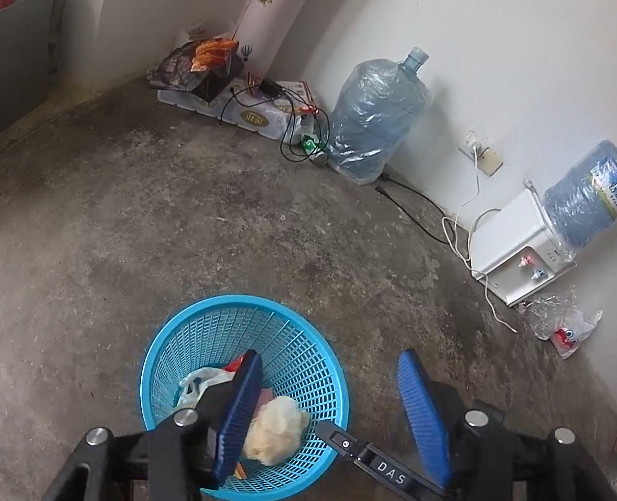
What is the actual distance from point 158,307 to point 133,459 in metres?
0.539

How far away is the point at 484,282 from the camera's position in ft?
3.622

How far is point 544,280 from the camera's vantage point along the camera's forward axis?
973 millimetres

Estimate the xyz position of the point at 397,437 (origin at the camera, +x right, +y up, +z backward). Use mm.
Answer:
(196, -414, -588)

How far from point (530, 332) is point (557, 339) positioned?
0.229 metres

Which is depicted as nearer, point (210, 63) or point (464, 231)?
point (210, 63)

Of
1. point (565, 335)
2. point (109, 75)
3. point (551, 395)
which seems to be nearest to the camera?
point (109, 75)

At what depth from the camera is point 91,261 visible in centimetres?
52.4

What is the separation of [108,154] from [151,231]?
0.291 meters

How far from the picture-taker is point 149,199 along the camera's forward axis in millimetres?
669

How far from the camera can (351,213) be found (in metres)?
0.954

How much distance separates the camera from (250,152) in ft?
3.001

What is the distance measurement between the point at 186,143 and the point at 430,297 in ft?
2.815

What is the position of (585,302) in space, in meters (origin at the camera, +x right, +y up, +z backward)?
(1.363, -0.216, -1.084)

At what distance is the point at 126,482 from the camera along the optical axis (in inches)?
2.28

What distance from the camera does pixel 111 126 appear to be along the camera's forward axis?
740 mm

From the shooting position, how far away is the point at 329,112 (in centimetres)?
114.1

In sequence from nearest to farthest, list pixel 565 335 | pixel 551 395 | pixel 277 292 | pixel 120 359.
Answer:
pixel 120 359 → pixel 277 292 → pixel 551 395 → pixel 565 335

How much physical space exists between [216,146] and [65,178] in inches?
17.55

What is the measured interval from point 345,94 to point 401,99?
187mm

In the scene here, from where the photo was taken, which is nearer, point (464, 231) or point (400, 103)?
point (400, 103)

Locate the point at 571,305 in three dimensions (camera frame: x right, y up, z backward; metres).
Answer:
(1.187, -0.216, -1.034)

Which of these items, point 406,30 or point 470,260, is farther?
point 470,260
